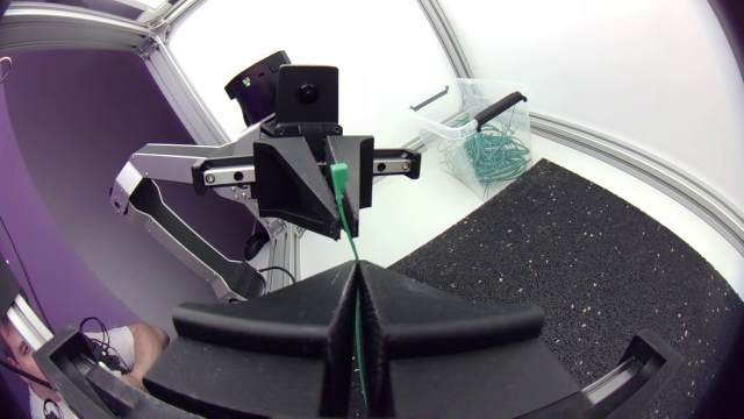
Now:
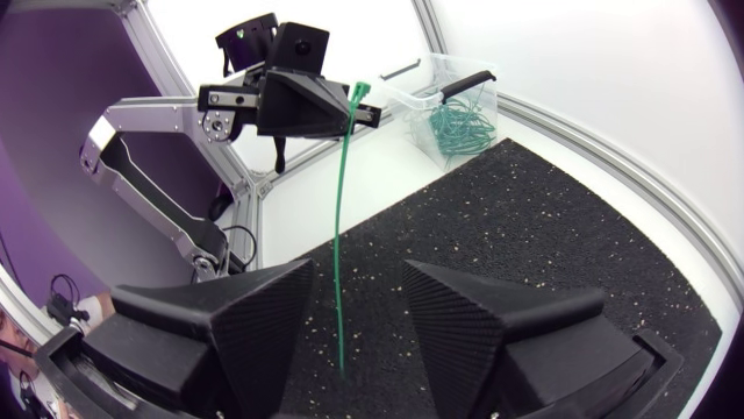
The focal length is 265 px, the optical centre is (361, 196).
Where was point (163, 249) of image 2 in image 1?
[199, 285]
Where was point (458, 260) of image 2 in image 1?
[503, 291]
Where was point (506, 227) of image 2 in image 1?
[549, 253]
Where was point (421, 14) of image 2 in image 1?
[442, 39]
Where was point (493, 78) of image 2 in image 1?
[524, 99]
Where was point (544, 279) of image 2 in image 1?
[590, 303]
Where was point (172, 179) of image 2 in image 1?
[207, 217]
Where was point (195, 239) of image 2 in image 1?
[231, 282]
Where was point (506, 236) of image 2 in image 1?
[550, 262]
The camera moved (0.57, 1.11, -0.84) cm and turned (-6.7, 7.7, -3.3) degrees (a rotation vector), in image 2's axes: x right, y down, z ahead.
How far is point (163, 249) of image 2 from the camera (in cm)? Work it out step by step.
Same point in image 1: (199, 285)
Lens distortion: too large to triangulate
Estimated depth ≈ 134.3 cm
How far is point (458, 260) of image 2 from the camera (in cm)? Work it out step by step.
Same point in image 1: (503, 291)
Lens distortion: too large to triangulate
Estimated depth ≈ 34.9 cm
